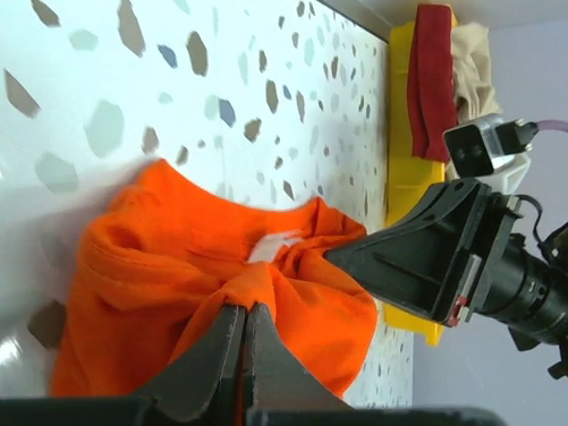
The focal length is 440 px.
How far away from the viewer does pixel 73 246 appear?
0.144m

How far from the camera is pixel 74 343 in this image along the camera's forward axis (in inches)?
5.33

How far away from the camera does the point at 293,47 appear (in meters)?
0.286

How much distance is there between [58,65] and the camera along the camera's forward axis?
0.138 meters

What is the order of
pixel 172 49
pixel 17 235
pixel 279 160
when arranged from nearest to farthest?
1. pixel 17 235
2. pixel 172 49
3. pixel 279 160

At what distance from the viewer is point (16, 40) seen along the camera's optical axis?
0.413 feet

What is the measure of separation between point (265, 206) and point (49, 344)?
5.79 inches

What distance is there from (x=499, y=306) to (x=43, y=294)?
0.297m

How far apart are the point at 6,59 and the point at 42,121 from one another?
19mm

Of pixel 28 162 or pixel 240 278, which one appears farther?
pixel 240 278

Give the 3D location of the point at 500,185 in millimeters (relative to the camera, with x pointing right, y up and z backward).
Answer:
(158, 20, -326)

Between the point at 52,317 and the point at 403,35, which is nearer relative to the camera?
the point at 52,317

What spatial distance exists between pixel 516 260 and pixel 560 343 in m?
0.085

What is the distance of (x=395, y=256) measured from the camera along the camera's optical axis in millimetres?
294

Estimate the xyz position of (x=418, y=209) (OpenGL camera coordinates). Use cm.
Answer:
(9.7, 0.2, -32.1)

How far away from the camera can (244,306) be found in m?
0.131

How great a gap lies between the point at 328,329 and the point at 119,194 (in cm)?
10.1

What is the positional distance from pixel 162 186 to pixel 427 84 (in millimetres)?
357

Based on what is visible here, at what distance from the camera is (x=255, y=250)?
0.767ft

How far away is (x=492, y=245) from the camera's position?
291mm

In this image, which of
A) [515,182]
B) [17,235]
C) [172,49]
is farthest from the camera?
[515,182]

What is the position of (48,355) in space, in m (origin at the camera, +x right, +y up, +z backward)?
(-0.076, -0.046, -0.137)

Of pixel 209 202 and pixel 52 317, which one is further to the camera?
pixel 209 202
